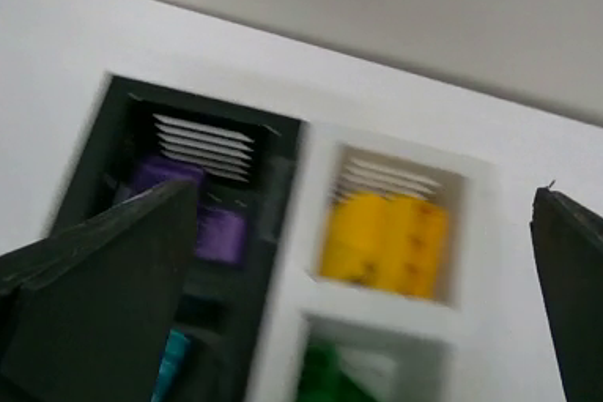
Question: Reading the photo right to left like a line of Arabic text, do you come to the white bin near <473, 180> after or before the photo's centre?
Answer: before

Question: If this image is rotated 90 degrees counterclockwise, would the purple lego near <221, 237> end up above or below the gripper?
Answer: below

Question: Which vertical line of a 3x3 composition grid lies farther from the white bin near <473, 180>: left or right?
Answer: left

Question: Measuring the gap starting at the purple lego near <221, 237> and ending at the gripper, which direction would the ruler point, from the camera's view, left or right?
Answer: right

